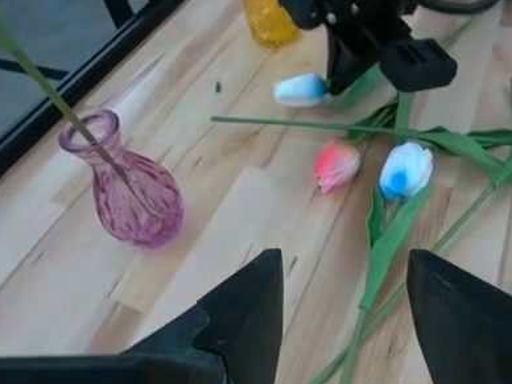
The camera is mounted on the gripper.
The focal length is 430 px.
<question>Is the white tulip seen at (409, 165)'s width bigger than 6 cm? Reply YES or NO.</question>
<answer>NO.</answer>
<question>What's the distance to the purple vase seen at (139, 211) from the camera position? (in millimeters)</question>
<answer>Roughly 299 mm.</answer>
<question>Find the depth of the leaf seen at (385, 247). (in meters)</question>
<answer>Roughly 0.297 m.</answer>
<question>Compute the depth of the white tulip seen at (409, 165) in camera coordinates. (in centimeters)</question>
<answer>Roughly 31.9 cm.</answer>
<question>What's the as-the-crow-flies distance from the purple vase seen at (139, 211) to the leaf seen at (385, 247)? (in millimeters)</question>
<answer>Roughly 174 mm.</answer>
